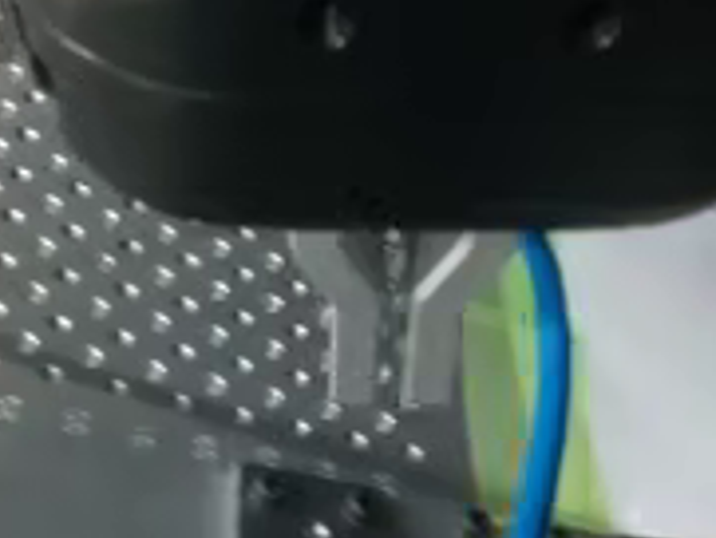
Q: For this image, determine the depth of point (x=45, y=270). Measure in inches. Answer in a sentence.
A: Seen from the camera, point (x=45, y=270) lies at a depth of 14.9 inches.
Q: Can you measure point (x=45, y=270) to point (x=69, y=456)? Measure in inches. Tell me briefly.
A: Straight-line distance, point (x=45, y=270) to point (x=69, y=456): 2.7 inches.
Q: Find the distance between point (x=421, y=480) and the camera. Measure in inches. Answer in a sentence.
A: In this image, the depth of point (x=421, y=480) is roughly 15.2 inches.
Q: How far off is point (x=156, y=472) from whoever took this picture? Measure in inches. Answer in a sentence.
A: Point (x=156, y=472) lies at roughly 13.6 inches from the camera.
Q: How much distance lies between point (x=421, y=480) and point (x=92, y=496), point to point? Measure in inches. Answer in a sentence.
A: The real-world distance between point (x=421, y=480) and point (x=92, y=496) is approximately 4.3 inches.
